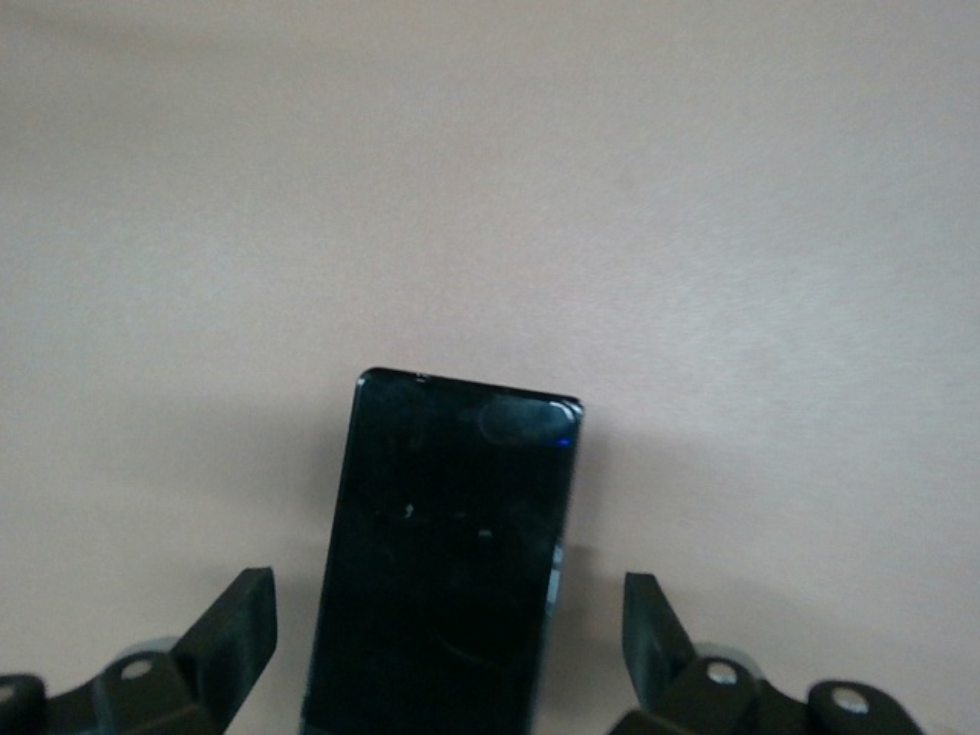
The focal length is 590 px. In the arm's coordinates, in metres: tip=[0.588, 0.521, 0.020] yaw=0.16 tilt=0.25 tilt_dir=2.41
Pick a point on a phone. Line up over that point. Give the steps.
Phone: pixel (444, 559)
Where the gripper would land: (455, 585)
Offset right in the image ~ -0.003 m
Offset up in the image ~ 0.008 m
Image right, in the arm's axes = (cos(yaw), sin(yaw)) = (cos(0.16), sin(0.16)) = (0.987, 0.159)
Image up, in the arm's axes = (-sin(yaw), cos(yaw)) = (-0.159, 0.987)
Move = offset right * image right + offset up * image up = -0.003 * (0.987, 0.159) + 0.008 * (-0.159, 0.987) = (-0.004, 0.007) m
Target = tip + move = (0.588, 0.521) + (-0.004, 0.007) = (0.584, 0.528) m
Distance to move = sqrt((-0.004)**2 + 0.007**2) = 0.008 m
Lined up before moving (within 0.02 m)? 0.008 < 0.02, so yes
